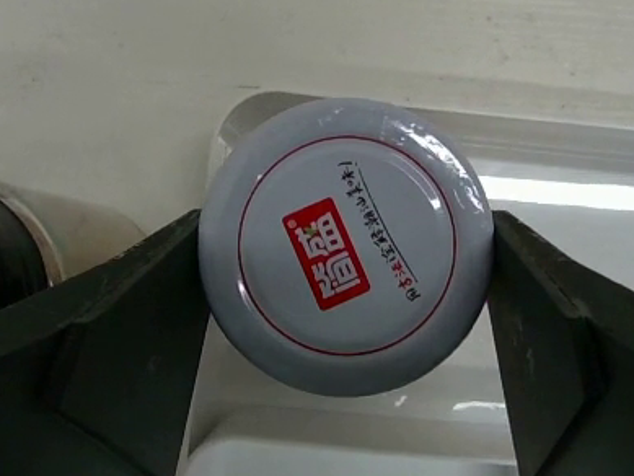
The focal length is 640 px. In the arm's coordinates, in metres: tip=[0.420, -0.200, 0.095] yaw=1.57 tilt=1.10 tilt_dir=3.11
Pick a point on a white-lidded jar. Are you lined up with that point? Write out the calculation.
White-lidded jar: pixel (346, 224)
Where the gripper would land if it went straight down: (349, 226)
Offset right in the picture ≈ -0.001 m
Offset up in the picture ≈ -0.002 m
Picture right, in the arm's axes = (cos(yaw), sin(yaw)) = (cos(1.57), sin(1.57)) = (0.001, 1.000)
Picture up, in the arm's axes = (-sin(yaw), cos(yaw)) = (-1.000, 0.001)
Move = offset right × picture right + offset up × picture up = -0.001 × (0.001, 1.000) + (-0.002) × (-1.000, 0.001) = (0.002, -0.001) m
New position = tip + move = (0.420, -0.200) + (0.002, -0.001) = (0.422, -0.201) m
Length of the move = √(0.002² + (-0.001)²) = 0.002 m
Lined up (within 0.02 m)? 0.002 < 0.02, so yes
